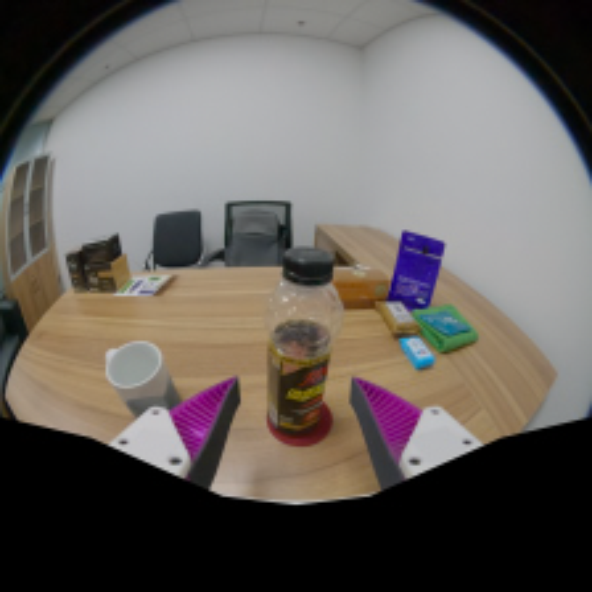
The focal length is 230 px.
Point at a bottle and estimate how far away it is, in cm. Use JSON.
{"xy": [305, 310], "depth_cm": 17.0}
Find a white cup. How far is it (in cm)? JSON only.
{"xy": [138, 373], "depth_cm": 27.0}
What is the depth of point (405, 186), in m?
1.175
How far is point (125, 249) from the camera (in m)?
1.584
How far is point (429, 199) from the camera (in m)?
0.996
